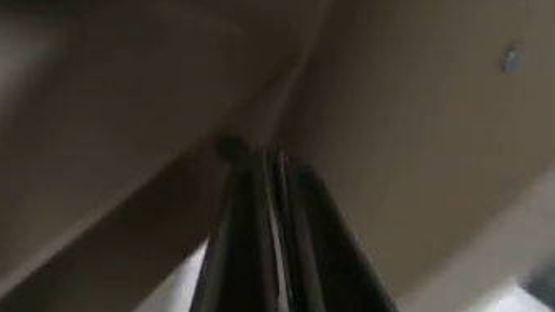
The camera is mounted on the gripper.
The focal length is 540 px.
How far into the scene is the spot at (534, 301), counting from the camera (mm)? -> 984 mm
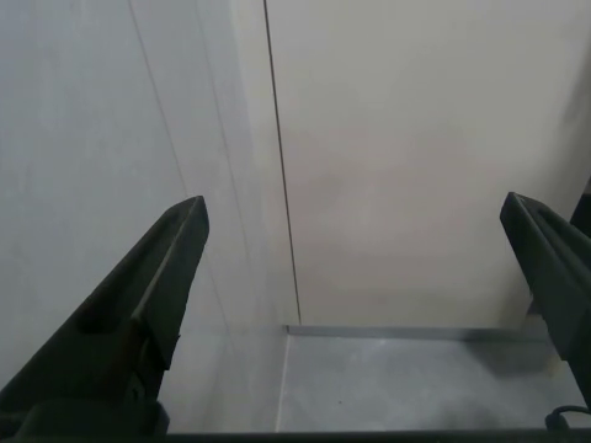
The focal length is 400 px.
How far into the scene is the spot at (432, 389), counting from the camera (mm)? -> 711 mm
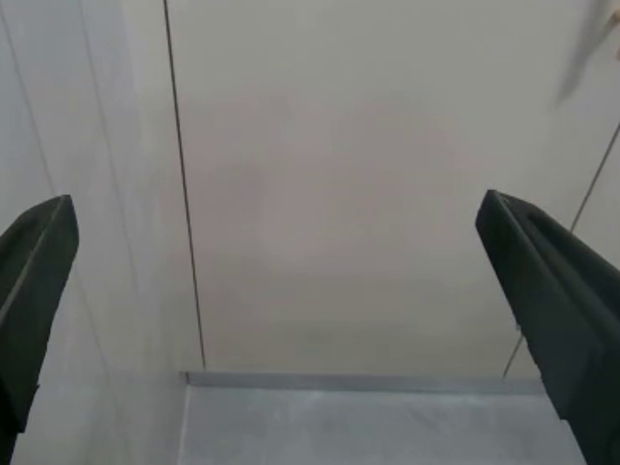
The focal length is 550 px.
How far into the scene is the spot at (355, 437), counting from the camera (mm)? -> 765 mm
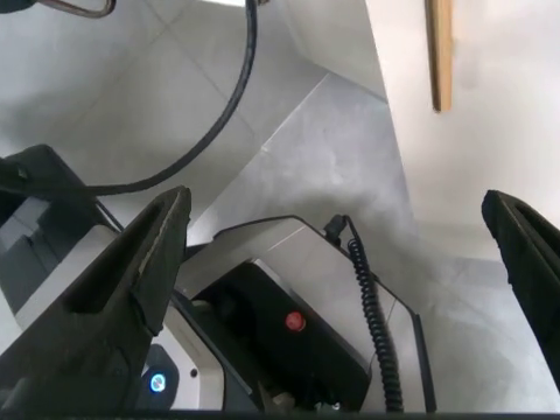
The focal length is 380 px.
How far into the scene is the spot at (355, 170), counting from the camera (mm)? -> 843 mm
